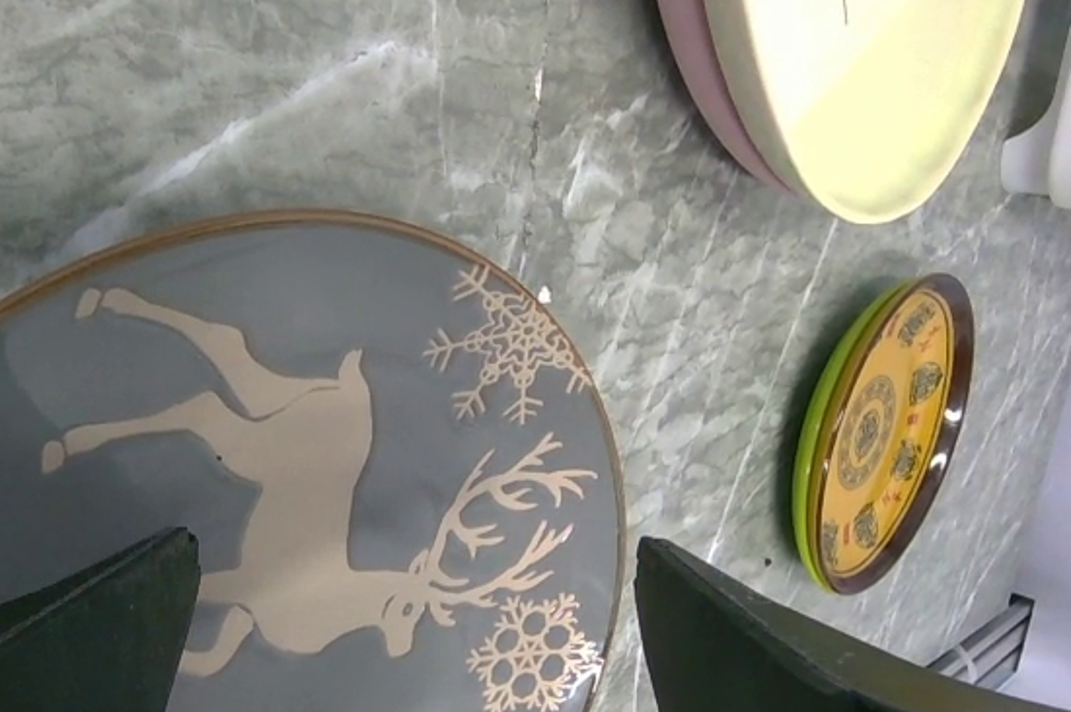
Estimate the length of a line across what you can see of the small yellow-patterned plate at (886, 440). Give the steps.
True size ≈ 14.8 cm
Edge pixels: (835, 590), (940, 275)
Size in pixels = √((940 - 835)² + (590 - 275)²) = 332 px
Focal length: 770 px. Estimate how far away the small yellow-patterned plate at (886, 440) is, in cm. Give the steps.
Distance from the camera = focal length · true size / size in pixels = 770 · 14.8 / 332 = 34.3 cm
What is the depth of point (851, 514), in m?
0.372
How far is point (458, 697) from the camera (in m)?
0.225
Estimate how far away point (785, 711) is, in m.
0.083
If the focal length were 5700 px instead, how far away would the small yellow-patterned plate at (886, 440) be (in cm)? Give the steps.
Distance from the camera = focal length · true size / size in pixels = 5700 · 14.8 / 332 = 254.1 cm
